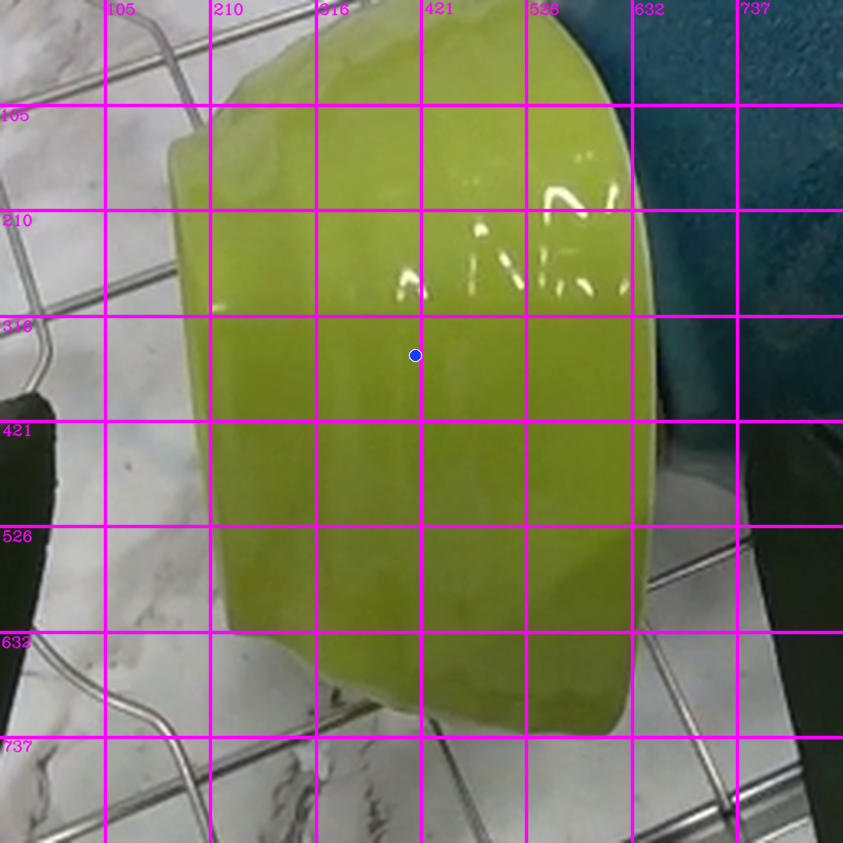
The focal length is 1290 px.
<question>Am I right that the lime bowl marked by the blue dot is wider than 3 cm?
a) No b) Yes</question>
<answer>b) Yes</answer>
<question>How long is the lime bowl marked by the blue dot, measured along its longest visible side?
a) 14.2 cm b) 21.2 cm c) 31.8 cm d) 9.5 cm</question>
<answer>d) 9.5 cm</answer>
